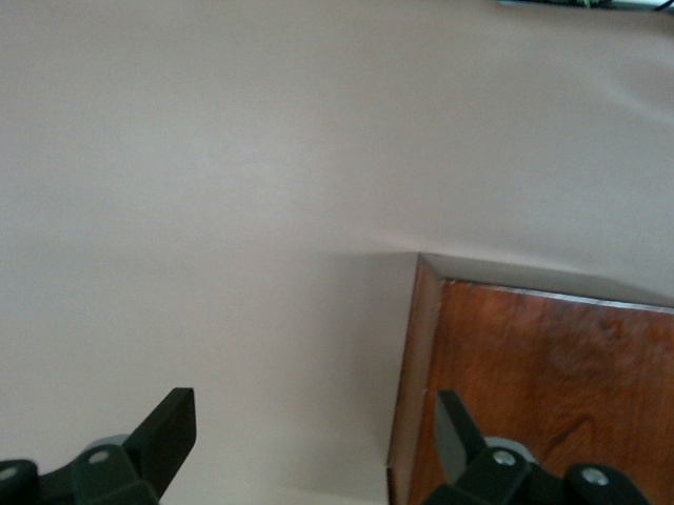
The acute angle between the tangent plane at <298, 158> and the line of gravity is 90°.
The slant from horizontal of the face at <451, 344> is 2°.
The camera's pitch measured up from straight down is 8°.
